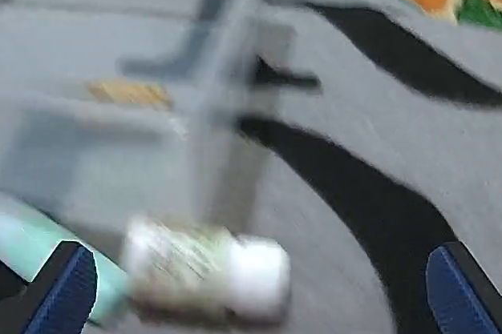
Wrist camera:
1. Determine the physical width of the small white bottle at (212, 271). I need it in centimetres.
About 2.7 cm across.
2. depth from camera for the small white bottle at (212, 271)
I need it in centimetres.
14.4 cm, roughly.
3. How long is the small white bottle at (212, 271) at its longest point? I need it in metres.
Probably 0.052 m.
